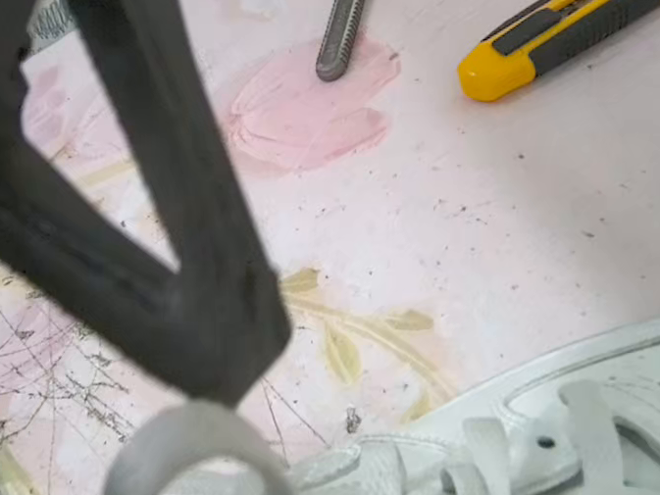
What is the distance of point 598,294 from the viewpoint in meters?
0.255

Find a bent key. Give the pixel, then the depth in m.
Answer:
(344,17), 0.400 m

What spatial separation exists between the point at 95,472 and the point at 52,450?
2.9 centimetres

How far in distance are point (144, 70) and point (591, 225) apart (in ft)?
0.764

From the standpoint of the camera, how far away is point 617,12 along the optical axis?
0.320m

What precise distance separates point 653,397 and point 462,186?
0.501ft

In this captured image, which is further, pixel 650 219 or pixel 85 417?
pixel 85 417

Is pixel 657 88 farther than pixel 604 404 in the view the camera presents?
Yes

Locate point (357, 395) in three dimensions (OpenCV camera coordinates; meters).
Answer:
(0.009, 0.053, 0.259)

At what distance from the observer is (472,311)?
0.266 meters

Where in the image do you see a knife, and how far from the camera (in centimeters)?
[597, 5], 32.2 centimeters

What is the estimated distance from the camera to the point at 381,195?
319 mm

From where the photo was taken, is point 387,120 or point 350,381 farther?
point 387,120

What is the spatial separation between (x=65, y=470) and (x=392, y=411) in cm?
14.6

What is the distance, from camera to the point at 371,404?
0.255 metres

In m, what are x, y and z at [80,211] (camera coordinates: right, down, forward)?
(-0.038, -0.005, 0.096)

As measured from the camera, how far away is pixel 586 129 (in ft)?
0.991

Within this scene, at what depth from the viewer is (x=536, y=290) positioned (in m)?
0.263

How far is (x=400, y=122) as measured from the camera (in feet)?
1.129
